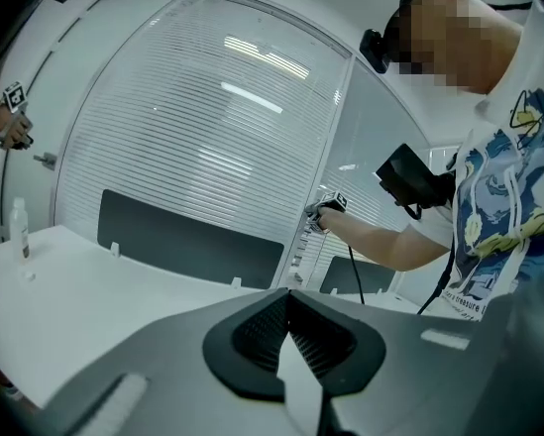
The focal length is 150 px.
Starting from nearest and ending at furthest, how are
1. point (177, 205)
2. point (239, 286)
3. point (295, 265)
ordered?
point (177, 205)
point (239, 286)
point (295, 265)

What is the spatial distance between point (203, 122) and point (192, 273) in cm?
60.3

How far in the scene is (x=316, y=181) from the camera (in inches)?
26.72

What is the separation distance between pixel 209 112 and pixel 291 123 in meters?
0.359

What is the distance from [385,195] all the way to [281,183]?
2.484ft

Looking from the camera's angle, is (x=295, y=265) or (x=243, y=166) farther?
(x=295, y=265)

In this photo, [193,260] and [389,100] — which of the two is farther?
[389,100]

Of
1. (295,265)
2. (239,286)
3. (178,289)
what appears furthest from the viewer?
(295,265)

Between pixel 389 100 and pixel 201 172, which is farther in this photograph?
pixel 389 100

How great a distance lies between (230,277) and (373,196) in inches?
36.26

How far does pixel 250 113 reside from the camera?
1.833 feet

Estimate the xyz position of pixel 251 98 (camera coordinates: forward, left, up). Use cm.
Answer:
(54.8, 10.1, 51.7)

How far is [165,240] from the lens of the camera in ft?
1.682

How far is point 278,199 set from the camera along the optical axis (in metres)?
0.646

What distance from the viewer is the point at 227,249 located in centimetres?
58.5

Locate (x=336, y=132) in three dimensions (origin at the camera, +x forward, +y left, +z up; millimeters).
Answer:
(690, -337, 464)

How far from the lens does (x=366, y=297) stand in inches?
32.06

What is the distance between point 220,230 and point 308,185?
0.436 meters

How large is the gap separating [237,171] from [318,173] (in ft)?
1.229

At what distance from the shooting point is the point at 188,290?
48.1cm

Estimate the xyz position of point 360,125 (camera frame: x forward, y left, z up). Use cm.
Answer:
(72.1, -51.9, 56.4)

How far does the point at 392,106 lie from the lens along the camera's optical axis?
77.1 cm

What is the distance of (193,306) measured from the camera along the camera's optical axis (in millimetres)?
418
